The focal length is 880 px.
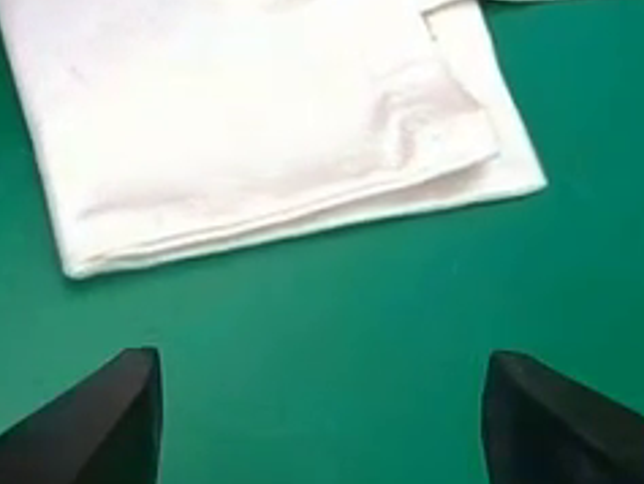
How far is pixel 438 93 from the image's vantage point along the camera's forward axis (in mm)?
327

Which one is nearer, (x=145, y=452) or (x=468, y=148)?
(x=145, y=452)

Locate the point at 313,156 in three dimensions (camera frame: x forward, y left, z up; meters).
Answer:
(0.312, 0.004, 0.030)

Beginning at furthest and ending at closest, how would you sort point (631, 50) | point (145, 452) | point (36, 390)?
point (631, 50) > point (36, 390) > point (145, 452)

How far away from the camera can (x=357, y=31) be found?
337mm

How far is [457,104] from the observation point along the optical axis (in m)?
0.32

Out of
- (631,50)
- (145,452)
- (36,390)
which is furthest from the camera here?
(631,50)

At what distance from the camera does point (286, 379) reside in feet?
0.95

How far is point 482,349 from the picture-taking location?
0.31 metres

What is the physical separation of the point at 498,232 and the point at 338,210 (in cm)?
6.1

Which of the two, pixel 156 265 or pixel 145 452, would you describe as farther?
pixel 156 265

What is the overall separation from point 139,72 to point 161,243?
0.220 feet

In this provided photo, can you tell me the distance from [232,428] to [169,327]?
0.125 feet

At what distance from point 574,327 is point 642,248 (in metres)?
0.04

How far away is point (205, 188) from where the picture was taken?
11.72 inches

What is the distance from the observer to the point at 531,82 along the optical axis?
0.36 metres

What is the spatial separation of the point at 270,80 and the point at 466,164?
0.08m

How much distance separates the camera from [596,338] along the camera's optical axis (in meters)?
0.32

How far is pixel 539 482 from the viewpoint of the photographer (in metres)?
0.09

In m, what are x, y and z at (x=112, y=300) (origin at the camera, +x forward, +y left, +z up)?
(0.283, 0.069, -0.019)

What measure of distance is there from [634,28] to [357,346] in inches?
7.43

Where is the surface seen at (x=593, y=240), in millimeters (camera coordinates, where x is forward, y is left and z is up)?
(339, -98, 1)
